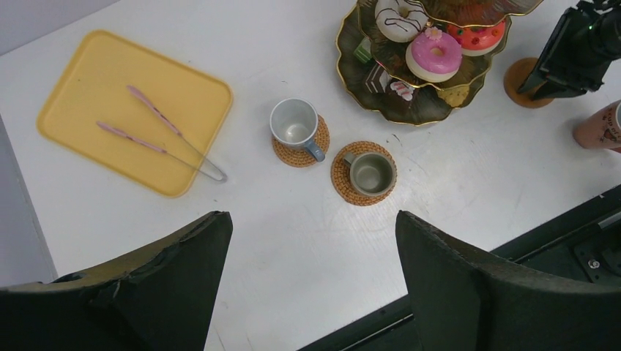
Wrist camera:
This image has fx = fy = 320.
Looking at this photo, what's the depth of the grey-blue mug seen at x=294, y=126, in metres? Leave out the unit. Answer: 0.515
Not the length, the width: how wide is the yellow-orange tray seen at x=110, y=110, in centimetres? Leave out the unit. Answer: 22.0
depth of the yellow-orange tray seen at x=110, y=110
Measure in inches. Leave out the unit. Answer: 22.0
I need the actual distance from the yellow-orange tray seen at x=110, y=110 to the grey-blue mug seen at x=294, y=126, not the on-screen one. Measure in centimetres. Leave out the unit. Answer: 33.5
